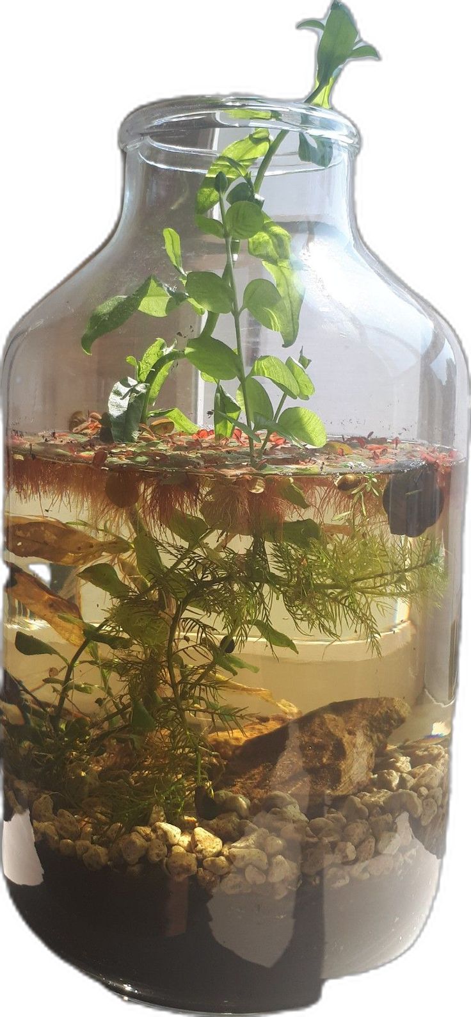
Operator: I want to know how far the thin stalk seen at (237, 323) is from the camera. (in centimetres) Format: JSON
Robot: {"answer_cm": 65.2}
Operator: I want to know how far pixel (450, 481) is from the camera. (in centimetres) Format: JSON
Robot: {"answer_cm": 70.8}
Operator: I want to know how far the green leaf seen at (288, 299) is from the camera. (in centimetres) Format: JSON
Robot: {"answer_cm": 65.0}
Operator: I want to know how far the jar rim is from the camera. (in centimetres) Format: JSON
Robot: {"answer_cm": 67.0}
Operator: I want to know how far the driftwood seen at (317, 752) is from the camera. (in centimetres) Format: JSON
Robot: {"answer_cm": 64.8}
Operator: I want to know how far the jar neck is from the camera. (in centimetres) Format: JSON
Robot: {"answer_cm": 69.9}
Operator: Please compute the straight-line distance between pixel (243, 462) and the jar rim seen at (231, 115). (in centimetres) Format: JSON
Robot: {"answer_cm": 15.0}
